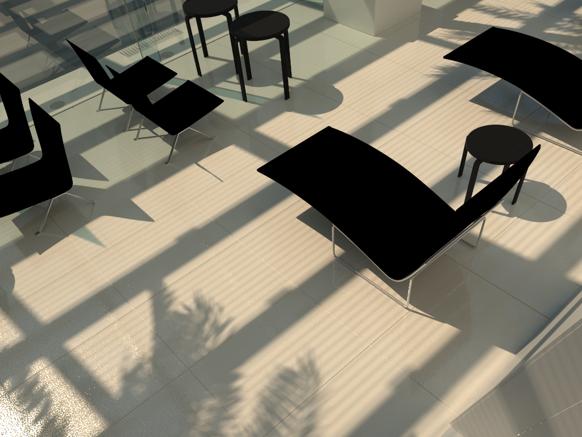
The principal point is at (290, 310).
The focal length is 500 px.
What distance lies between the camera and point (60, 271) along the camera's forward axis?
454 centimetres

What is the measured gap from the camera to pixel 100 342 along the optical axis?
4009 mm

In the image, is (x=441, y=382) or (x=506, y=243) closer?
(x=441, y=382)

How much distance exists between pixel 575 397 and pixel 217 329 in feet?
8.43

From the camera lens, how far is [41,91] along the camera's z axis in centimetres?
600

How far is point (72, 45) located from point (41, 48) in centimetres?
48

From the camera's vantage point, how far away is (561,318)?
2865 mm

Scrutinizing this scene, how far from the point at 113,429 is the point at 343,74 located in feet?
16.7

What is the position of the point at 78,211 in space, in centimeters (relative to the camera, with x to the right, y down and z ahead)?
(-217, -101, 504)

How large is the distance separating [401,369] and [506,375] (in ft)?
3.18

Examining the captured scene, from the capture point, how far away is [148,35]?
20.0 ft

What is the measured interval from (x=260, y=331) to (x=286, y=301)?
359mm

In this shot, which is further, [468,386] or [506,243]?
[506,243]

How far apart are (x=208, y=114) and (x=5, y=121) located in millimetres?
2413

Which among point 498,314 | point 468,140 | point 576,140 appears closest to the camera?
point 498,314

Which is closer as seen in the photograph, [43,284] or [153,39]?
[43,284]

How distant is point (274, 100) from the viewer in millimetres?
6023

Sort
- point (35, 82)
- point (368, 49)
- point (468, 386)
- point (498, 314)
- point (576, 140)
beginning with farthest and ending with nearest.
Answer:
point (368, 49), point (35, 82), point (576, 140), point (498, 314), point (468, 386)

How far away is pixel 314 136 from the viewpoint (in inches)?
186

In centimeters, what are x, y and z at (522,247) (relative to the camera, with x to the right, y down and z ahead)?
(198, -54, 425)

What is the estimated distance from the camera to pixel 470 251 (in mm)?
4269

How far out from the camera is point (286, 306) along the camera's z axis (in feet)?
13.4

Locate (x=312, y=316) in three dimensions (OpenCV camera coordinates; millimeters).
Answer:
(172, 42, 3990)
